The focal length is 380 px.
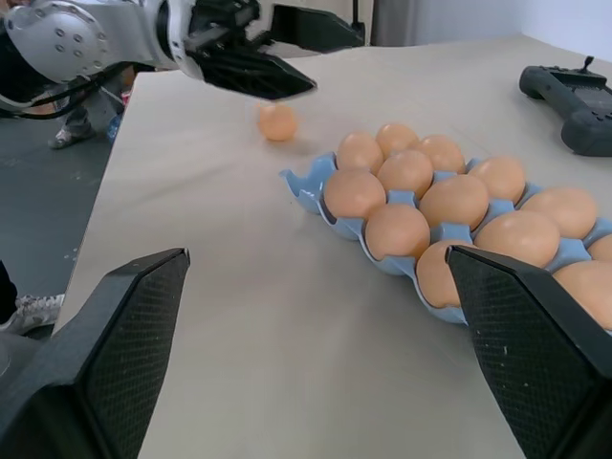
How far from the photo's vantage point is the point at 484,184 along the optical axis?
28.8 centimetres

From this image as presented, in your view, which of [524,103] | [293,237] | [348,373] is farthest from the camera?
[524,103]

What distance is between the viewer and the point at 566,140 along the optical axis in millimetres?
407

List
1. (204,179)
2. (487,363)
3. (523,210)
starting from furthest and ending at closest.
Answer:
(204,179)
(523,210)
(487,363)

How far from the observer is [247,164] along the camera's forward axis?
0.403m

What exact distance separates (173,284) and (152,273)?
0.043ft

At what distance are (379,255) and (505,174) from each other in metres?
0.127

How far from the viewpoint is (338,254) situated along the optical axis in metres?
0.289

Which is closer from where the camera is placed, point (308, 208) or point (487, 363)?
point (487, 363)

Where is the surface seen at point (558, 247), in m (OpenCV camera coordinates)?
(0.160, 0.012, 0.230)

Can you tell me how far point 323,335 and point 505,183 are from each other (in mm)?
181

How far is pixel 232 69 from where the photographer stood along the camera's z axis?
9.51 inches

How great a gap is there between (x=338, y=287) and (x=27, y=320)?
3.824 feet

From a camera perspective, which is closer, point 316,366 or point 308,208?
point 316,366

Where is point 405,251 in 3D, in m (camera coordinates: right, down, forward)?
(0.067, 0.015, 0.240)

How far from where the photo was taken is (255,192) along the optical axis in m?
0.359

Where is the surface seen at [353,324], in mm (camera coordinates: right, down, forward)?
(33, 61, 235)

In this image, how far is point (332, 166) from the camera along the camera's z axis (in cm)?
34.0

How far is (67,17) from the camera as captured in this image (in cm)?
24.8

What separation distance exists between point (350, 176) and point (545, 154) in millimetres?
263

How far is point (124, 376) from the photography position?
2.55 inches

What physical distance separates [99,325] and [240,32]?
0.237m

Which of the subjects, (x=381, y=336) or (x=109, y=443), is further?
(x=381, y=336)
